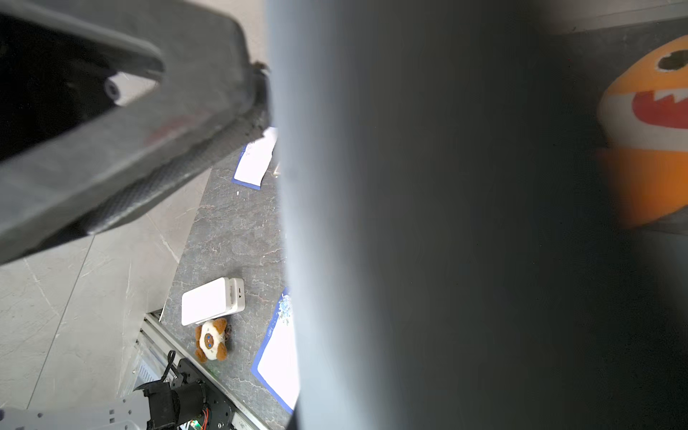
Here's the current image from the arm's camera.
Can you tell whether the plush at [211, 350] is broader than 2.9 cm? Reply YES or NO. YES
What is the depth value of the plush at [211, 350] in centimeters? 49.8 cm
